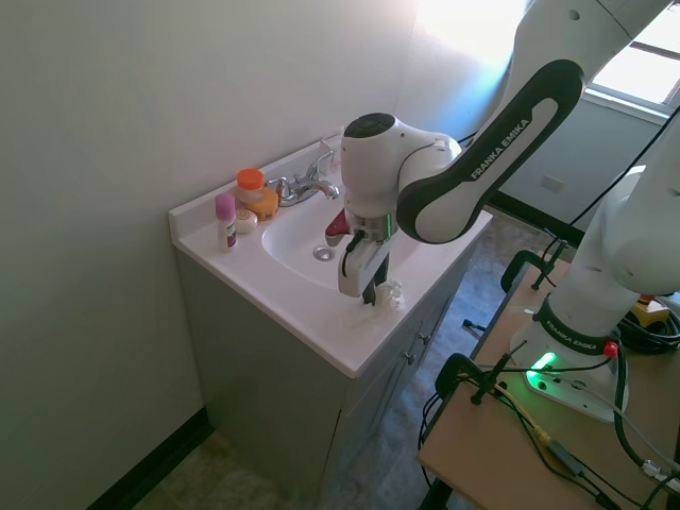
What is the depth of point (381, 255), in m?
0.71
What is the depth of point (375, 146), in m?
0.54
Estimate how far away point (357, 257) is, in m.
0.63
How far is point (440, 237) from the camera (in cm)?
52.4
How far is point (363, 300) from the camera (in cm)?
77.6
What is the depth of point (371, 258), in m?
0.67
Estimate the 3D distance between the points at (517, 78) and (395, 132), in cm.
15.8
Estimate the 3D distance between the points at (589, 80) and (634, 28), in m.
0.06
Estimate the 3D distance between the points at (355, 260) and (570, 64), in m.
0.36
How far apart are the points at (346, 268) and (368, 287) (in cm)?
11.8
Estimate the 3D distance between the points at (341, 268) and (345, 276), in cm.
1.5
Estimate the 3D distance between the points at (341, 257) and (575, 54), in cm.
38.1
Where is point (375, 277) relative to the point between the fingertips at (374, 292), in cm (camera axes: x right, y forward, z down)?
0.3, 0.7, -2.8
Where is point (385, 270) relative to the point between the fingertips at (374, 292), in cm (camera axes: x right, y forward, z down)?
1.9, -1.6, -4.4
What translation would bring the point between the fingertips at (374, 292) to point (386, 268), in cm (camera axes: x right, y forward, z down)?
2.1, -1.4, -4.7
